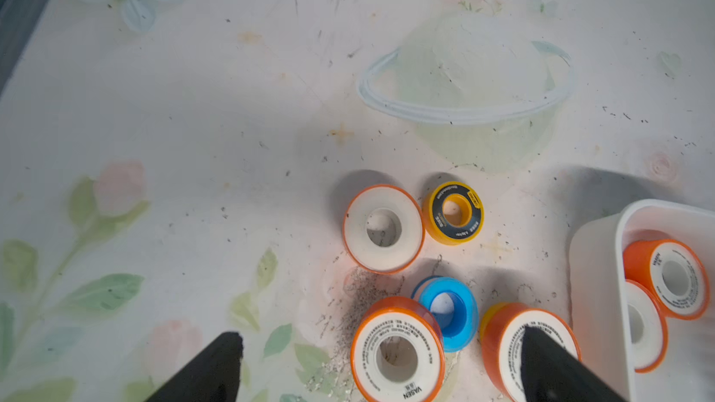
Q1. In this image, which way should the gripper move vertically to get closer to the orange-and-white spool @ (398, 360)? Answer up or down.
A1. down

Q2. In this photo, is the gripper on the right or the left side of the blue spool @ (458, 322)?
A2. left

Q3. which way should the gripper go, right or left, to give the orange-and-white spool @ (398, 360) more room?
A3. left

Q4. Find the orange spool @ (662, 263) in the image. Is the blue spool @ (458, 322) to the right or left of it?
A4. left

Q5. Measured from the orange-and-white spool @ (398, 360), is the orange spool @ (662, 263) up or down in the camera frame?
A5. up

